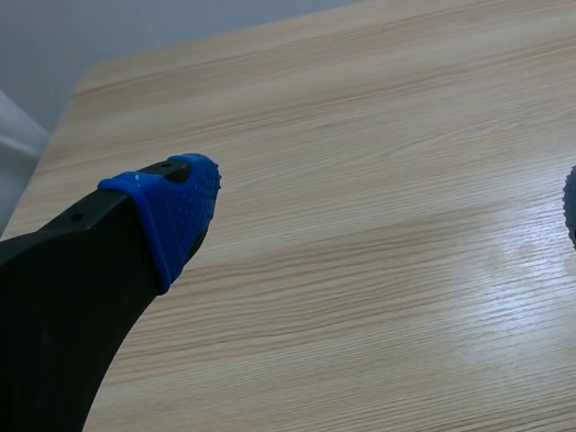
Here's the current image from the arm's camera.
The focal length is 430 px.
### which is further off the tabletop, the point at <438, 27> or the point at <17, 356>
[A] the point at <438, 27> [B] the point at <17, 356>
B

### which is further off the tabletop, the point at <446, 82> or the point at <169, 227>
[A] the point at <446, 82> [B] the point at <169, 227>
B

